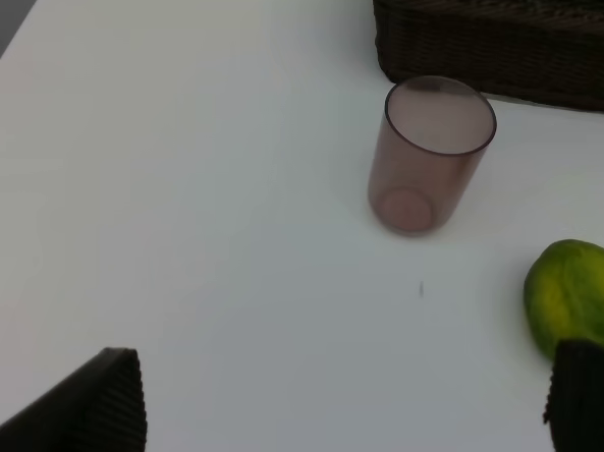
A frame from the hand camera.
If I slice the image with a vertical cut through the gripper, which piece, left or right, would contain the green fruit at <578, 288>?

Right

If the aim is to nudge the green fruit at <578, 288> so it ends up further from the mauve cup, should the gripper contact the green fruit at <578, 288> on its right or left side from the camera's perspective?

Left

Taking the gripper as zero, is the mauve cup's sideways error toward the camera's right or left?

Right

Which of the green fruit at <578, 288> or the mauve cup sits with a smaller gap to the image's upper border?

The mauve cup

